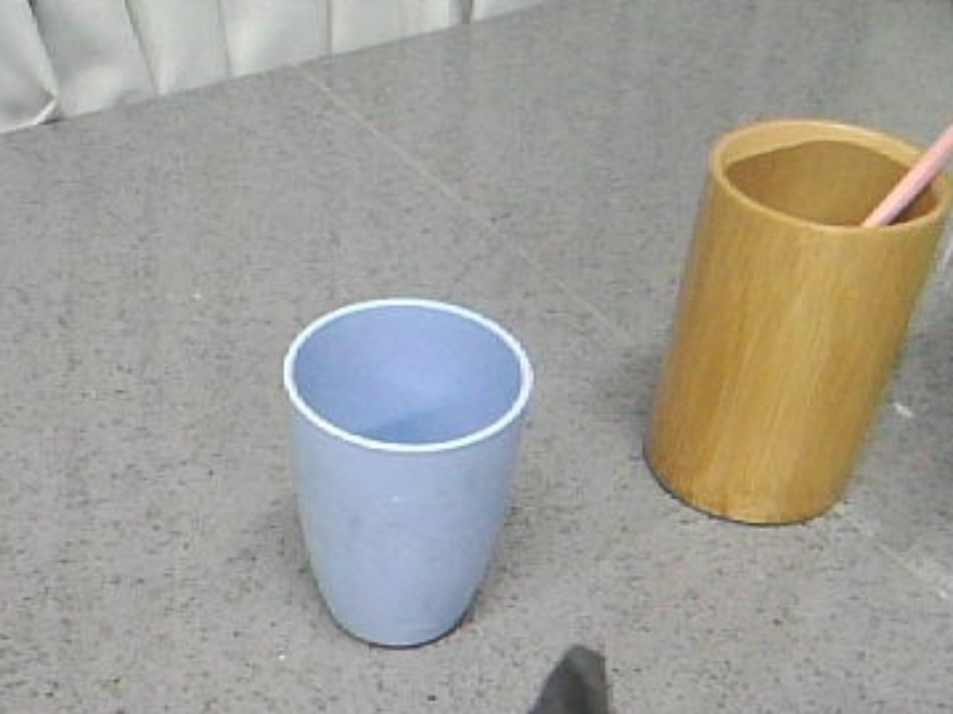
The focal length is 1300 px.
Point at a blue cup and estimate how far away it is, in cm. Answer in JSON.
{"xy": [404, 388], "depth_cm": 45.4}
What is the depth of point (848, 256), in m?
0.43
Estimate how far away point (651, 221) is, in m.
0.68
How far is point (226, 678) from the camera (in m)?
0.45
